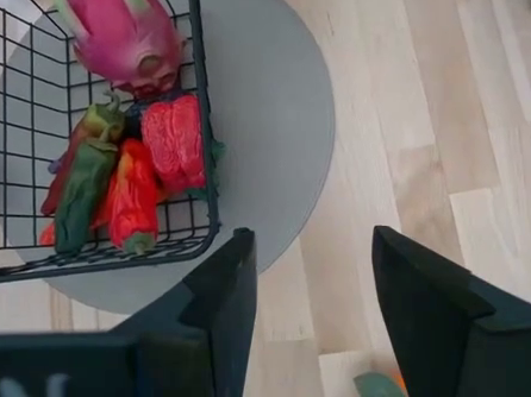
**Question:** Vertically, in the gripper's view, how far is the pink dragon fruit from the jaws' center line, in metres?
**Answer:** 0.052 m up

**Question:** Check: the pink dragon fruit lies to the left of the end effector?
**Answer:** yep

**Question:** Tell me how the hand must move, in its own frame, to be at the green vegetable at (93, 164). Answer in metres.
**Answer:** 0.161 m left, 0.043 m down, 0.205 m forward

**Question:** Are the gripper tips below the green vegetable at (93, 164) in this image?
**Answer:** yep

